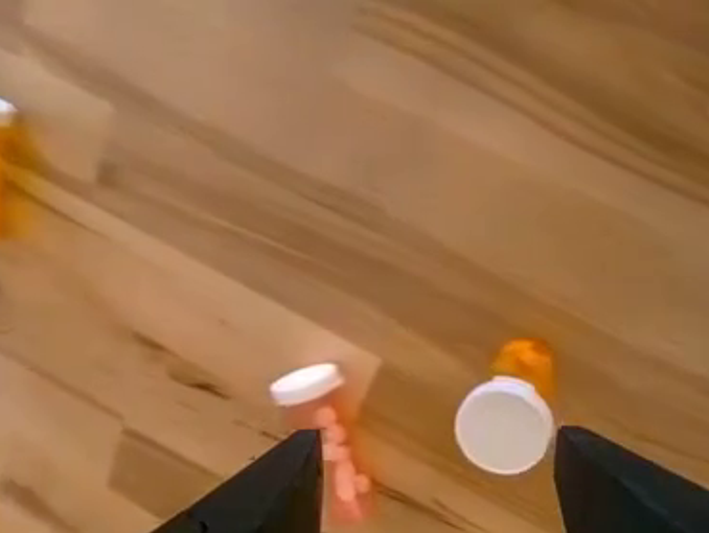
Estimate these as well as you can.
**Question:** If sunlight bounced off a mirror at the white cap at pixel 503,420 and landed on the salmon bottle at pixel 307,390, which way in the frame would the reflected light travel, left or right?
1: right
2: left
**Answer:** 2

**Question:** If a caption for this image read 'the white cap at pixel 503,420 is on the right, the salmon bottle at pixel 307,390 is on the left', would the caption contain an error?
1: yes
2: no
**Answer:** 2

